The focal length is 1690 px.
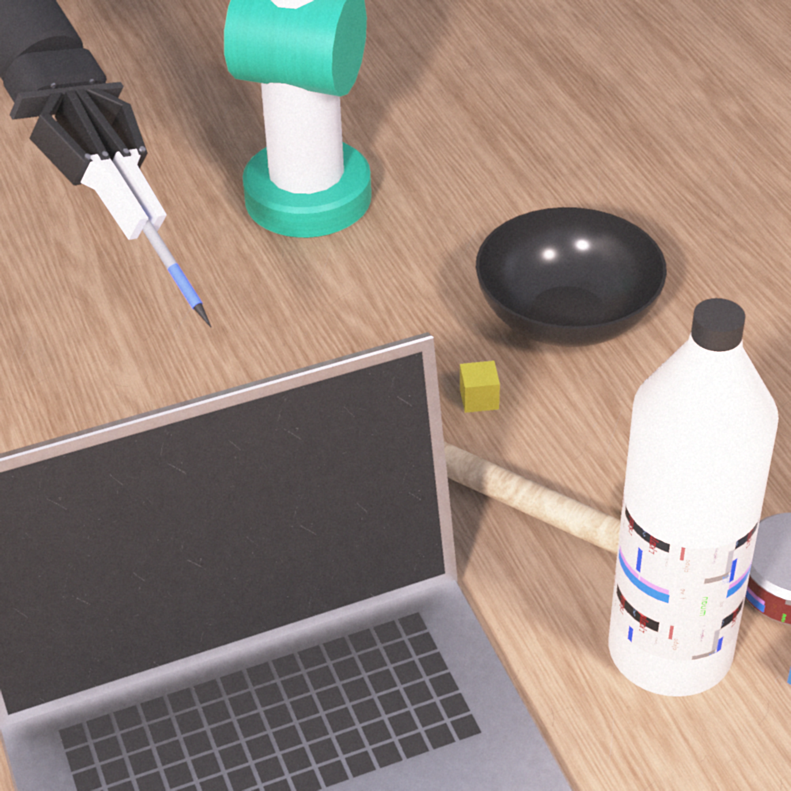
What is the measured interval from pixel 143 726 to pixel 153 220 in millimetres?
364

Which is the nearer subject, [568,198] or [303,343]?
[303,343]

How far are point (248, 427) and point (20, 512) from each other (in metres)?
0.155

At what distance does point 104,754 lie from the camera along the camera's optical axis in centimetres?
112.7

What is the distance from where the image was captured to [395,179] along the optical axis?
63.01 inches

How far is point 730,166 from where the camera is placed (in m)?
1.604

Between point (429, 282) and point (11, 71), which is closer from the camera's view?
point (11, 71)

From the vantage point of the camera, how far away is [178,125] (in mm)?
1673

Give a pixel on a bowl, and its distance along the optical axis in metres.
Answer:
(570, 275), 1.484 metres

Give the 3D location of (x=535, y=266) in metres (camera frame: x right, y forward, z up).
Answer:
(0.123, 1.483, 0.113)

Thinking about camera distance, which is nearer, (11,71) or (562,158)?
(11,71)

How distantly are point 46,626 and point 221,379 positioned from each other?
34.4 centimetres

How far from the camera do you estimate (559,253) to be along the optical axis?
148.7 centimetres

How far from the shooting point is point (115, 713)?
1150 millimetres

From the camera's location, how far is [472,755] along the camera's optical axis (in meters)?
1.121

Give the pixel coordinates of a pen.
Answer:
(175, 270)

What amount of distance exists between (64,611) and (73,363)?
355mm

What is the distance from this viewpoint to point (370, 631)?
3.925 ft

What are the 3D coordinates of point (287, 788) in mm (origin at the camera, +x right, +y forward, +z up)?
(-71, 1105, -257)
